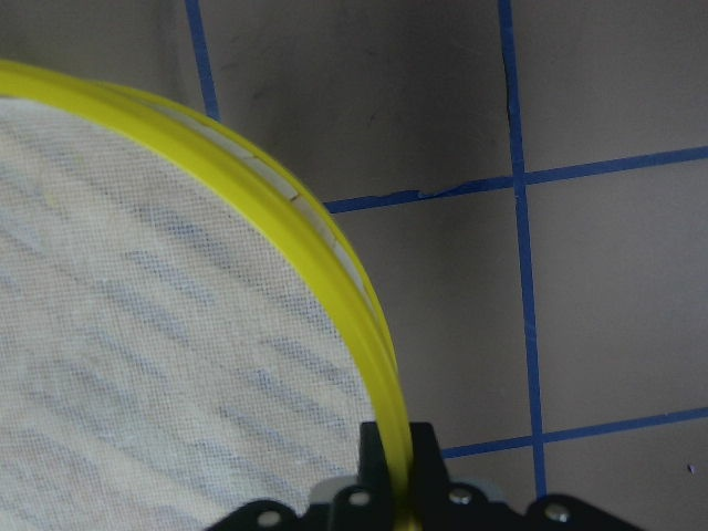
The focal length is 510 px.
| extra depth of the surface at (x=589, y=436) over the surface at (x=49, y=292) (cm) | 32.0 |
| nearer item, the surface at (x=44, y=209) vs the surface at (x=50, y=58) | surface at (x=44, y=209) |
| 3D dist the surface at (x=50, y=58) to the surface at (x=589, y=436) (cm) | 55.6 |
